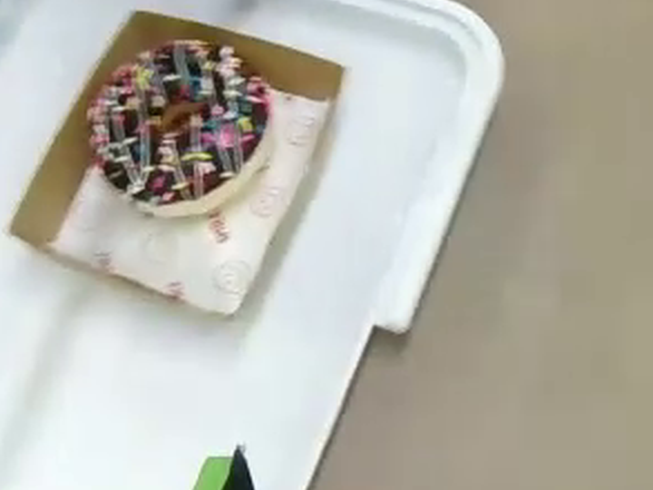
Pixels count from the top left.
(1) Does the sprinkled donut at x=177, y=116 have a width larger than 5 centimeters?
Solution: yes
